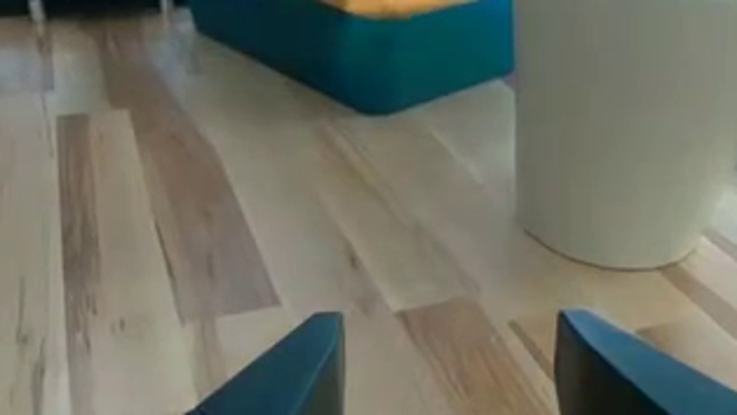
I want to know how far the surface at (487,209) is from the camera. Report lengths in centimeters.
Roughly 41.7 cm from the viewpoint.

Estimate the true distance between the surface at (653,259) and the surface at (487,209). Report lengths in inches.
roughly 3.6 in

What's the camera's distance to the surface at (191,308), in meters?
It's about 0.333 m away.

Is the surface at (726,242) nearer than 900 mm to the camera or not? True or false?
True

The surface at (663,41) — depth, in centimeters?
Depth: 29.6 cm.

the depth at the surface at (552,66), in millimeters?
Maybe 335 mm.

